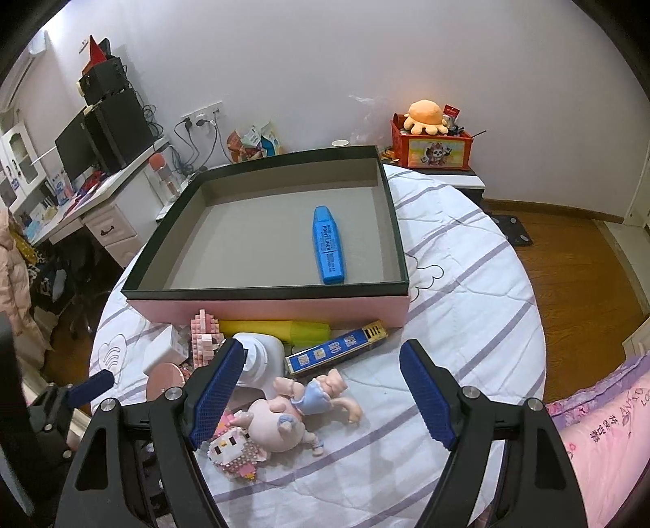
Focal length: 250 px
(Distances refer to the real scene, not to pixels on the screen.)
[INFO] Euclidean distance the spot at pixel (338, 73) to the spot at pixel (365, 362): 113.3 centimetres
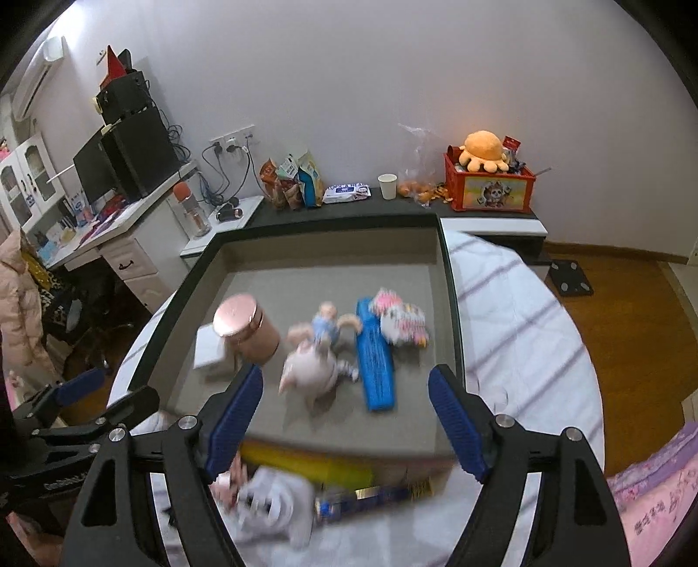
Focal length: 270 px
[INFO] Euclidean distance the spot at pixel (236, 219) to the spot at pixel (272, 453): 108.9 centimetres
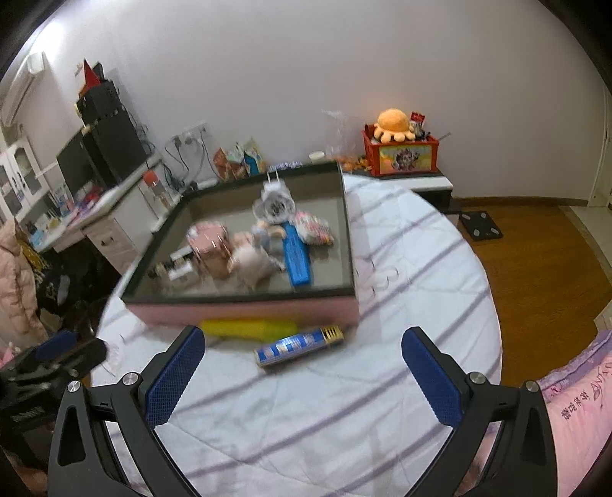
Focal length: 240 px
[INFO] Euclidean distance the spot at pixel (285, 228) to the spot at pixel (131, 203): 105.6 centimetres
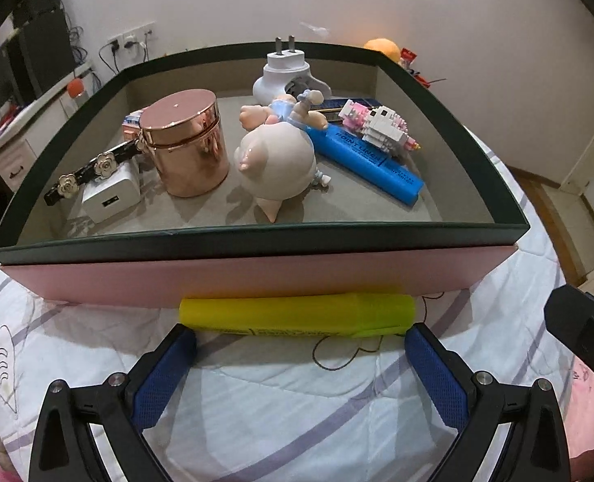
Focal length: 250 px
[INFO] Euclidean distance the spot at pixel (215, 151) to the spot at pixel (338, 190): 7.6 centimetres
